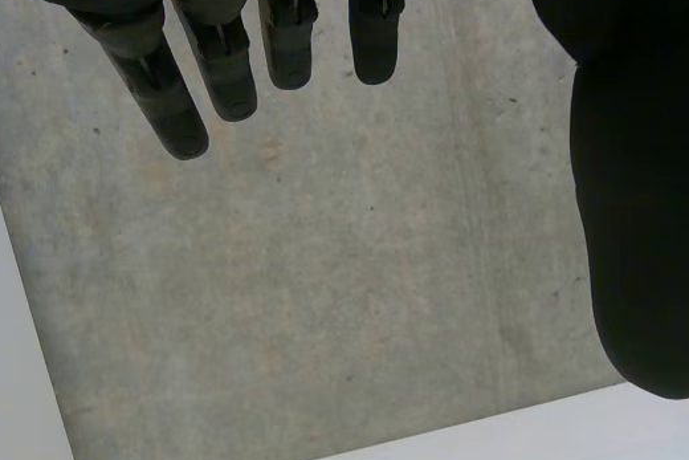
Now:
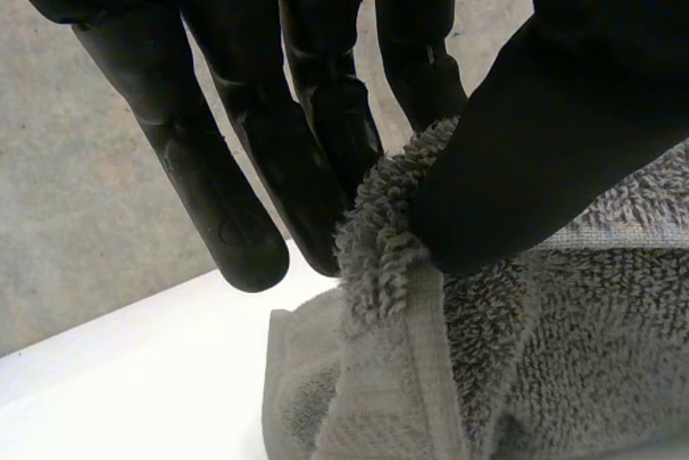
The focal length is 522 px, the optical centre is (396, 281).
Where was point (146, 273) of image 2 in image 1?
[270, 450]
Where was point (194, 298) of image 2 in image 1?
out of view
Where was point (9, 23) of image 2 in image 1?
[222, 243]
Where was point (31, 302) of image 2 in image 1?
[172, 459]
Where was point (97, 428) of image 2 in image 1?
out of view
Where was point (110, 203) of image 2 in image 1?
[256, 386]
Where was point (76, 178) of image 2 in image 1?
[235, 362]
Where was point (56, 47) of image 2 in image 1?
[249, 262]
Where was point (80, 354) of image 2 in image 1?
out of view
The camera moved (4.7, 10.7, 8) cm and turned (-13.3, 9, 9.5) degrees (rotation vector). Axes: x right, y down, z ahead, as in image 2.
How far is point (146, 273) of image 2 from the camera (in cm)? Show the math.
Match in image 1: (270, 450)
Lens distortion: small
With the camera's turn undone = (270, 450) rotated by (13.3, -9, -9.5) degrees = (208, 353)
Parallax in y = 353 - 273 = 80 px
Pixels from centre = 353 - 281 = 72 px
Depth = (focal length * move down - pixels from centre * move ahead) / parallax = (522 * 10.7 - 72 * 8) / 80 = (5585.4 - 576) / 80 = 5009.4 / 80 = 62.6 cm
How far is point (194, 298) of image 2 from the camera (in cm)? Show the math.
Match in image 1: out of view, so can't triangulate
Depth by eye: about 57.2 cm
